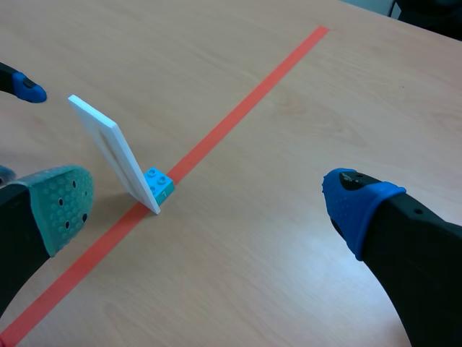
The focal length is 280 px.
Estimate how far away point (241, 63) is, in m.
0.45
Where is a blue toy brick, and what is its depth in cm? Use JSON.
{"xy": [161, 184], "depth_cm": 32.0}
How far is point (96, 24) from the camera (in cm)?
51.5
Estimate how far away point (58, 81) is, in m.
0.44
